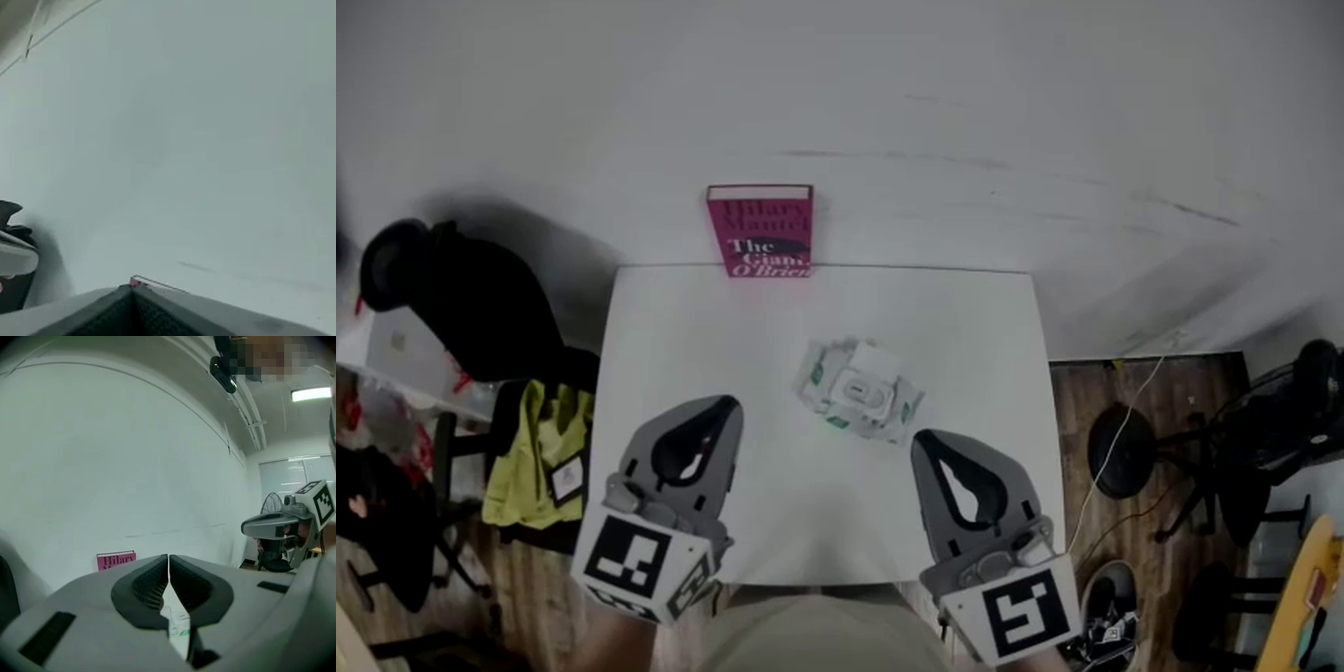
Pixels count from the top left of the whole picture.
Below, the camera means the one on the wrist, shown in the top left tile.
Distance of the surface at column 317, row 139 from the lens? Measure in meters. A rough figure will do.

0.41 meters

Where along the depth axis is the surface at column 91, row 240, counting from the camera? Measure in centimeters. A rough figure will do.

61 centimeters

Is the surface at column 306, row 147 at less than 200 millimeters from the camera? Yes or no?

no

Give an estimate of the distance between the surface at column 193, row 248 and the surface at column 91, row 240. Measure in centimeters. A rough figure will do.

35 centimeters

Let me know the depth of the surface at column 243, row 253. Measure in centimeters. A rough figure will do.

43 centimeters

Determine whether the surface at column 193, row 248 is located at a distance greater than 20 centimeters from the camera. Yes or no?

yes

